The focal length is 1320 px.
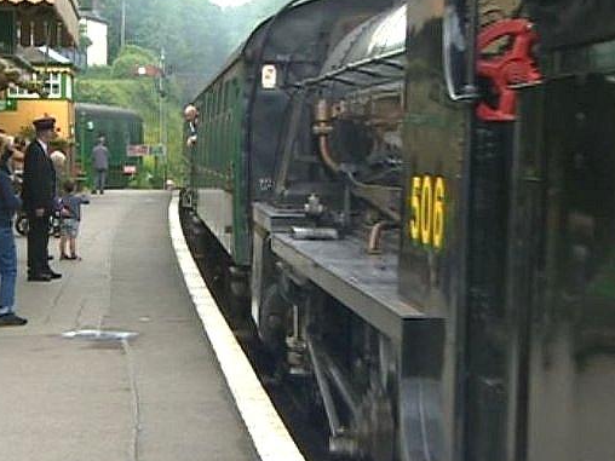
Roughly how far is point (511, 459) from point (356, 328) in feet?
10.2

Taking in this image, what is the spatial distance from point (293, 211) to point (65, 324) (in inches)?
117

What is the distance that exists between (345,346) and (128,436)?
1372 millimetres

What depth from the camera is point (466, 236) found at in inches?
138

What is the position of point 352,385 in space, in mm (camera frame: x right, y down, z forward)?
(211, 722, 6171)

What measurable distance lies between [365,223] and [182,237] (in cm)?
1441

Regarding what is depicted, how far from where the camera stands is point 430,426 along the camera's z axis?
3877 millimetres

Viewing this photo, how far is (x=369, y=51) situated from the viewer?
7743mm

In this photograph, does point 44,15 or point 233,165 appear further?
point 44,15

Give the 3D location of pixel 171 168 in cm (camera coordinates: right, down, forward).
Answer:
(-538, -244, 5228)

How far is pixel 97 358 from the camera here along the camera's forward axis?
9.74 m

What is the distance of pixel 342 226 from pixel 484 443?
15.2ft

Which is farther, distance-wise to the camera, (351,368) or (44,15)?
(44,15)

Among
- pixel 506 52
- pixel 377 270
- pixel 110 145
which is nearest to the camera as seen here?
pixel 506 52

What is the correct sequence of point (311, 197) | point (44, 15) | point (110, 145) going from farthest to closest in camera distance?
1. point (110, 145)
2. point (44, 15)
3. point (311, 197)

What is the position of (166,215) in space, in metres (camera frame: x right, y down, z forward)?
(-3.00, -0.31, 28.08)

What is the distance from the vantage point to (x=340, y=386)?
631cm

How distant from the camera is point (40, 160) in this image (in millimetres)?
12721

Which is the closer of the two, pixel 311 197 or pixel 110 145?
pixel 311 197

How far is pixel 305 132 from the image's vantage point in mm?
10250

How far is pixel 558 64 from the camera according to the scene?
2694 mm

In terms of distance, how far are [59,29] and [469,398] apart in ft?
40.8

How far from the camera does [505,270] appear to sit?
340 cm
